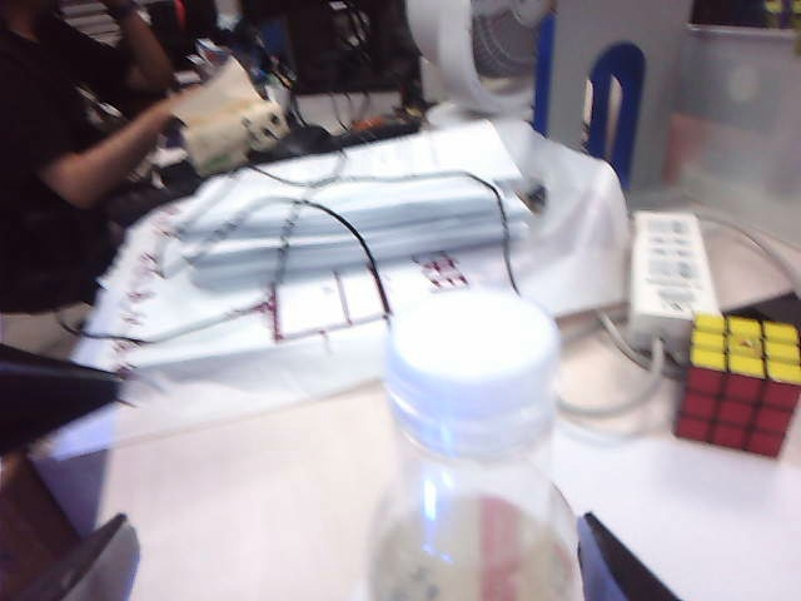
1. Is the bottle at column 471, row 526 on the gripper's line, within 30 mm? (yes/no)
No
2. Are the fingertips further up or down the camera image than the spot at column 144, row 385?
Down
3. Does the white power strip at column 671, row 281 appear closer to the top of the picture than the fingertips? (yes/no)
Yes
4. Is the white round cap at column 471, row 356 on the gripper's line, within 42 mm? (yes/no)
Yes
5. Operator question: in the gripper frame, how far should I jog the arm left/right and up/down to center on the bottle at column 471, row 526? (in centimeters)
2 cm to the right, then 4 cm down
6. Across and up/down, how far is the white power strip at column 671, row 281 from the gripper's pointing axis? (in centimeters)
20 cm to the right, then 13 cm down
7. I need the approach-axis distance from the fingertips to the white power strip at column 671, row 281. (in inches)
12 in
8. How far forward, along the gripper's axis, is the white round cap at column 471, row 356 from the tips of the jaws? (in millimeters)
34 mm
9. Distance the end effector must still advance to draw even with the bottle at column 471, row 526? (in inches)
1 in
